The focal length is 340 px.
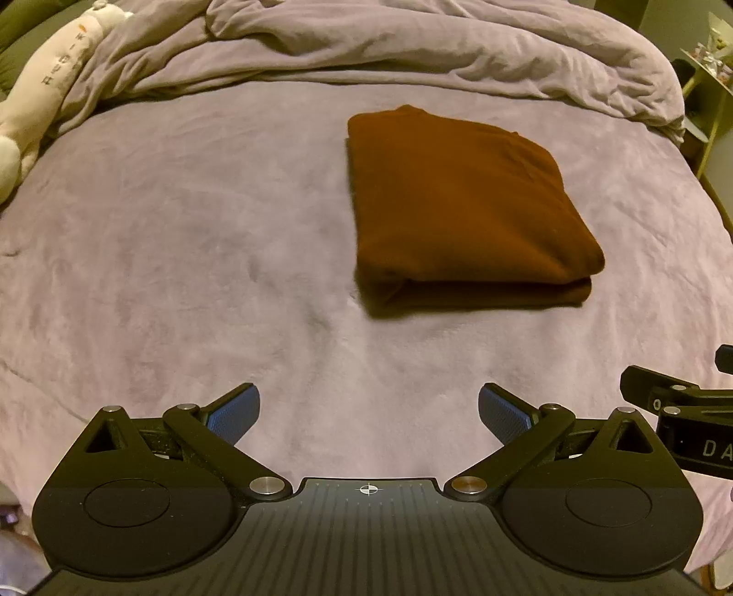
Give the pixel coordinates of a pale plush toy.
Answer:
[41, 92]

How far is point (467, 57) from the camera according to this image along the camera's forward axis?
1.513 feet

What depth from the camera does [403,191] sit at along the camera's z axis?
0.290 m

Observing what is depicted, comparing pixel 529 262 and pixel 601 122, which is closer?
pixel 529 262

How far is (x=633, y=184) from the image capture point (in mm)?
399

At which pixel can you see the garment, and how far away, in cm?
(463, 216), 27.5 cm

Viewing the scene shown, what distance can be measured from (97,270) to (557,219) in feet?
1.607

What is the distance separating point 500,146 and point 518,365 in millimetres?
242

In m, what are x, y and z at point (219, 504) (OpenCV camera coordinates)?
(-0.029, 0.039, 0.053)

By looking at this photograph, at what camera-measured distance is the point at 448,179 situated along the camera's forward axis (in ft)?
0.992

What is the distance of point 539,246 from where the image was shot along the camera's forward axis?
26.9 centimetres

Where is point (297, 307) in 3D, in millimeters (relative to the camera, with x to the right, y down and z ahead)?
(-60, 4, 290)

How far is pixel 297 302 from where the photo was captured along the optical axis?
0.293 metres

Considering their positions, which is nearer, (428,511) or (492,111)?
(428,511)

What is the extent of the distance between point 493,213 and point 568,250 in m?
0.076

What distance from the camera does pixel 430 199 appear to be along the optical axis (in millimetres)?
284

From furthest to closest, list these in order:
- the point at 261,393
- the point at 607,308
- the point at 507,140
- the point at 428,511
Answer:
the point at 507,140, the point at 607,308, the point at 261,393, the point at 428,511

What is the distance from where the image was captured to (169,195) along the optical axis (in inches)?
14.11

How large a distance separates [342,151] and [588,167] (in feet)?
1.199
